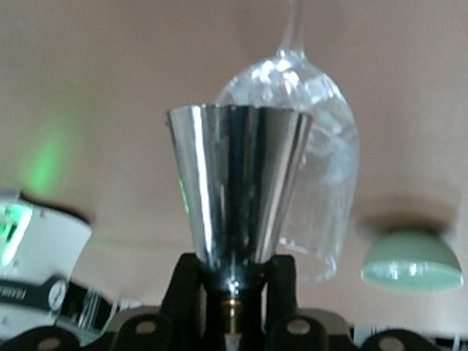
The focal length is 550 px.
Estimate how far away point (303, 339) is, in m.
0.11
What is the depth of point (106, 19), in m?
0.42
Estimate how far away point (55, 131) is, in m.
0.60
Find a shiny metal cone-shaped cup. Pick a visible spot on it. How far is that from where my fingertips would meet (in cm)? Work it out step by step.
Where the fingertips would meet: pixel (235, 307), depth ≈ 16.4 cm
Shiny metal cone-shaped cup: pixel (238, 154), depth ≈ 13.9 cm
Forward = object depth - fingertip depth = 13.9 - 16.4 = -2.5 cm
Right of the fingertips ≈ 0.3 cm
Down from the fingertips ≈ -4.9 cm
Total distance = √(forward² + right² + down²) = √((-2.5)² + 0.3² + (-4.9)²) = 5.5 cm
